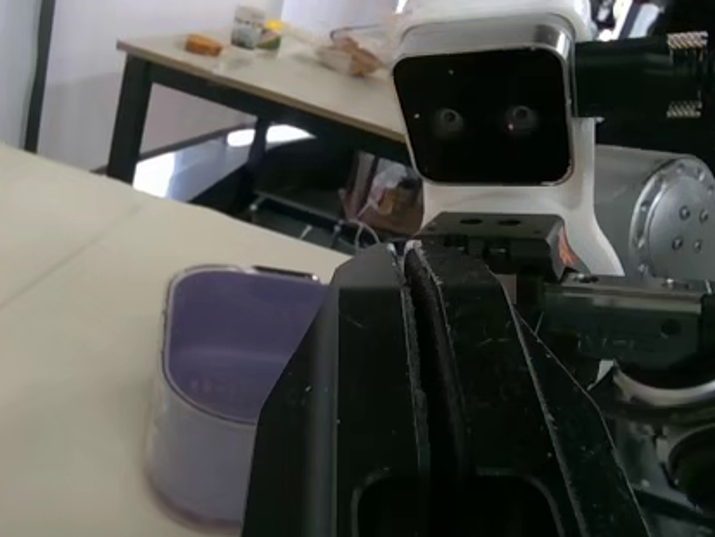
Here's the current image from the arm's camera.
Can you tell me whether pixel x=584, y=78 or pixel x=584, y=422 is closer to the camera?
Pixel x=584, y=422

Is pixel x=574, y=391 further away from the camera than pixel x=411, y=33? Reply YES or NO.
NO

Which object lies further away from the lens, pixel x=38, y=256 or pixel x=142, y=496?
Pixel x=38, y=256

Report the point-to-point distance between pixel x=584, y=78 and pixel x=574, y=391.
0.106 m

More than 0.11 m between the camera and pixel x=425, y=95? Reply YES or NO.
YES

